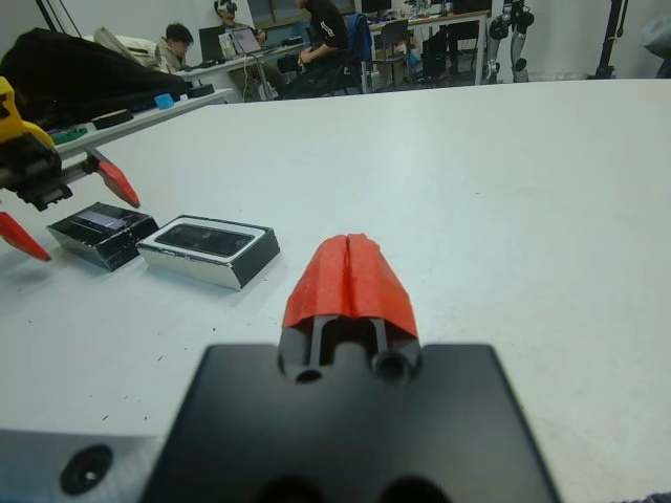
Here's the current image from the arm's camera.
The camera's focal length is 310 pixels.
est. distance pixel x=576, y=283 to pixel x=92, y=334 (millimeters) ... 296
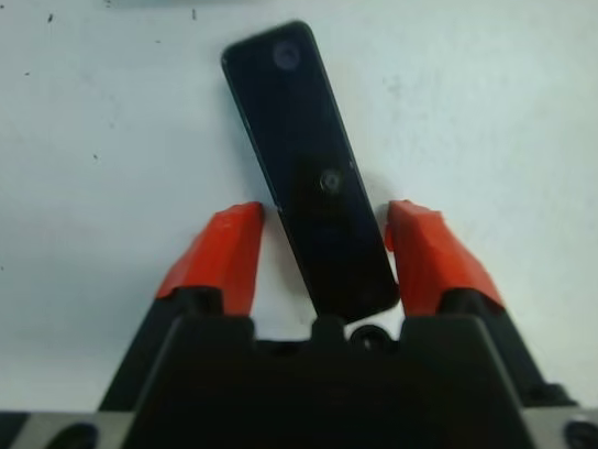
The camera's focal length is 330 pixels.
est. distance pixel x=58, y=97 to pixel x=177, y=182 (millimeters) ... 47
